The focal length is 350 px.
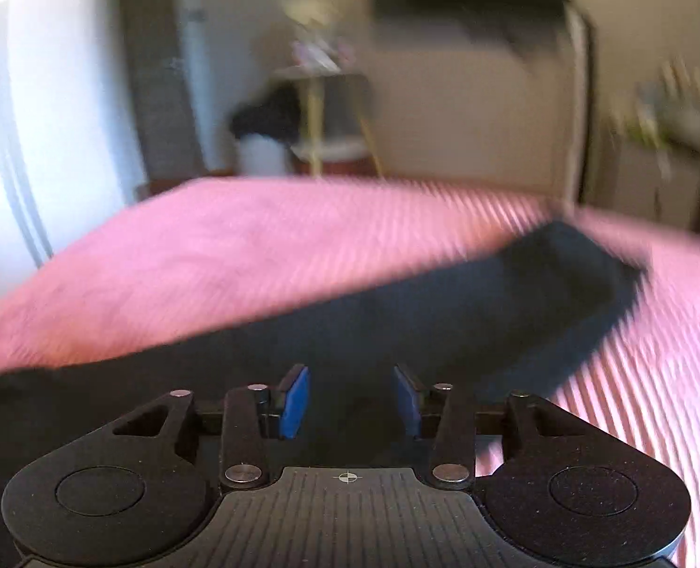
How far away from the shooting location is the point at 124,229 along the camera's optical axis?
21.62 inches

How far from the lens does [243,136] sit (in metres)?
1.773

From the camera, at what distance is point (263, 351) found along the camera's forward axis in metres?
0.261

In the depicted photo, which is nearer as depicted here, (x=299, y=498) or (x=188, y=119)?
(x=299, y=498)

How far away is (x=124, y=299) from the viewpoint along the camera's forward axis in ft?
1.146

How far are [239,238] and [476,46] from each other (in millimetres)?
1583

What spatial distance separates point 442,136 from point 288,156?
828mm

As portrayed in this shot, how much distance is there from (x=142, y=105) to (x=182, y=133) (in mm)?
563

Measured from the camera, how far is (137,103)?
237.9cm

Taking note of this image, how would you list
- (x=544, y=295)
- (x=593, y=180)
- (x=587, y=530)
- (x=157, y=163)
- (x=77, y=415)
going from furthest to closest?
(x=157, y=163)
(x=593, y=180)
(x=544, y=295)
(x=77, y=415)
(x=587, y=530)

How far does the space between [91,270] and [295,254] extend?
33.0cm

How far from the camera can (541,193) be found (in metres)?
1.593

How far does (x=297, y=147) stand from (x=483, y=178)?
39.40 inches

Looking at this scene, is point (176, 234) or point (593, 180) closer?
point (176, 234)

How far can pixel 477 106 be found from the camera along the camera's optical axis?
150.5 cm

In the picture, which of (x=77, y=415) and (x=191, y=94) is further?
(x=191, y=94)

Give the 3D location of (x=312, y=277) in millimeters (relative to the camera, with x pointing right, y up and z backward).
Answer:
(-36, 6, -341)

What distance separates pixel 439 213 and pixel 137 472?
43.2cm

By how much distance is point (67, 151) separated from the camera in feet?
3.342

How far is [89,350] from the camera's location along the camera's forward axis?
0.279 metres

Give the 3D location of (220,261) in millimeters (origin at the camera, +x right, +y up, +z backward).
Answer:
(-151, 27, -393)

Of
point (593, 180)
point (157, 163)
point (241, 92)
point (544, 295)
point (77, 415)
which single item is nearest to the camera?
point (77, 415)

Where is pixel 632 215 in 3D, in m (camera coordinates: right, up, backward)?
(1.138, 0.290, -1.070)
